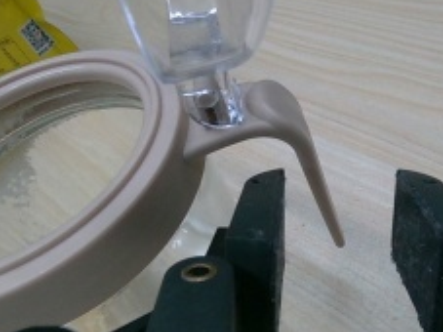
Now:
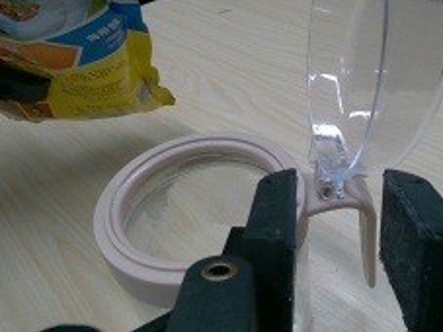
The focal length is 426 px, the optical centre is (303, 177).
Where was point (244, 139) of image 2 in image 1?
[101, 57]
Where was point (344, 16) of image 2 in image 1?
out of view
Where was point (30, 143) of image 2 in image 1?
out of view
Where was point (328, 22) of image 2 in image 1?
out of view
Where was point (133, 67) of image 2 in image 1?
out of view
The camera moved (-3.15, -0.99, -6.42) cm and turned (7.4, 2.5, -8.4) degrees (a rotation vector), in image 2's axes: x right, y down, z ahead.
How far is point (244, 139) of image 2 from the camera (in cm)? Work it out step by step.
In image 1: (101, 57)
Lens distortion: small
With the camera's turn undone = (101, 57) rotated by (-7.4, -2.5, 8.4) degrees = (100, 84)
Disparity in x = 100 - 244 = -144 px
Pixels from centre = 100 - 303 = -203 px
Depth = (focal length * move right - pixels from centre * move ahead) / disparity = (426 * (-3.15) - (-203) * (-6.42)) / (-144) = (-1341.9 - 1303.26) / (-144) = -2645.16 / (-144) = 18.4 cm
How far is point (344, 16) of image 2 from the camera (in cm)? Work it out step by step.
In image 1: out of view, so can't triangulate
Estimated depth ≈ 15.7 cm
